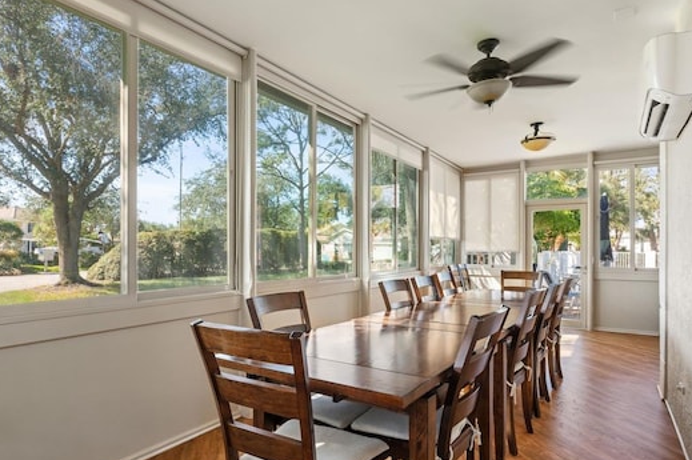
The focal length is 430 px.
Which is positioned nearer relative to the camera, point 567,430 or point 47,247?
point 47,247

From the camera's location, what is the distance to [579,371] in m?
4.31

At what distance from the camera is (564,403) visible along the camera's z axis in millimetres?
3389

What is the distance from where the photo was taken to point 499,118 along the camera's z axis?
496 cm

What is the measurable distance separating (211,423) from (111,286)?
1.20 metres

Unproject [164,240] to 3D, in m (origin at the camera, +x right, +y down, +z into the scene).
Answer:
(-1.17, 0.07, 2.72)

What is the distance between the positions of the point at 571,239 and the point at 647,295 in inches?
50.3

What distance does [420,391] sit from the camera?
1.36 metres

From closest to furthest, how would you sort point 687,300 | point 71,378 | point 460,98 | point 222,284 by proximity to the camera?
point 71,378, point 687,300, point 222,284, point 460,98

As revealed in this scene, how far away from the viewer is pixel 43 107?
213cm

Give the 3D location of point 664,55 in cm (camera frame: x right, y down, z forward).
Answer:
(153, -84, 215)

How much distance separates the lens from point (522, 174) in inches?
287

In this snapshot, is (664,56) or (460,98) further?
(460,98)

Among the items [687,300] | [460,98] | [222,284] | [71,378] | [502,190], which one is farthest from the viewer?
[502,190]

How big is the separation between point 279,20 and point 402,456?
8.74 ft

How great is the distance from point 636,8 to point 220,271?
126 inches

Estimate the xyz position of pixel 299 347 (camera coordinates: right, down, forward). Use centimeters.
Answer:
(-13, 32, 116)

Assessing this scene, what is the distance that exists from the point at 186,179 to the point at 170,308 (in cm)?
87

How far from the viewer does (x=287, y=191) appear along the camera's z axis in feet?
12.4

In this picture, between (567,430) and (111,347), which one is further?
(567,430)

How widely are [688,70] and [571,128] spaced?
351cm

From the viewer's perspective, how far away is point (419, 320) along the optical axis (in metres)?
2.68

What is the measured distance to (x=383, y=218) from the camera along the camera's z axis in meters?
5.42
